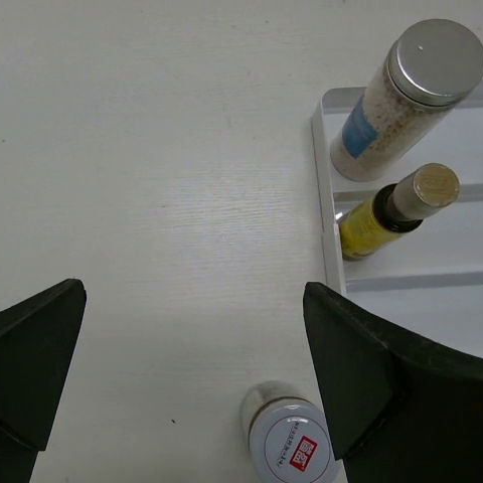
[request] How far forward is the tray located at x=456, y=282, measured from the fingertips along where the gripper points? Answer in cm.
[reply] 13 centimetres
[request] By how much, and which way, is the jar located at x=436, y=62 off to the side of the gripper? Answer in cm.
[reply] 15 centimetres to the right
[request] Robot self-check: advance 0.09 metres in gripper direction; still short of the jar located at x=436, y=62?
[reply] yes
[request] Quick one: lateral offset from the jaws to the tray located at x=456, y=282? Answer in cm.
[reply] 24 centimetres to the right
